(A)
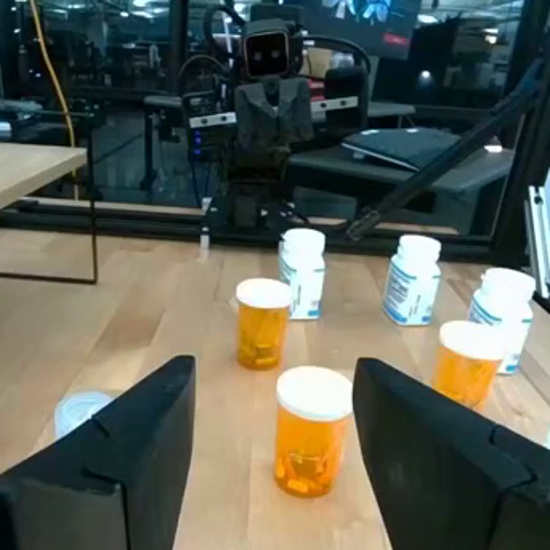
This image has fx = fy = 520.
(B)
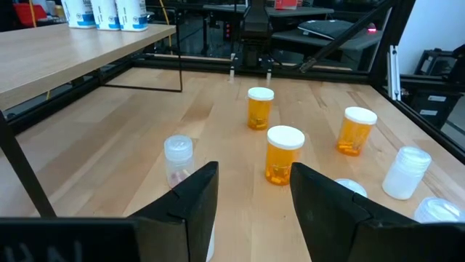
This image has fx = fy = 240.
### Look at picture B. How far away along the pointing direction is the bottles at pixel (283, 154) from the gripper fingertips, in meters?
approximately 0.160 m

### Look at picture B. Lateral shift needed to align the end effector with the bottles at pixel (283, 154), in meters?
right by 0.048 m

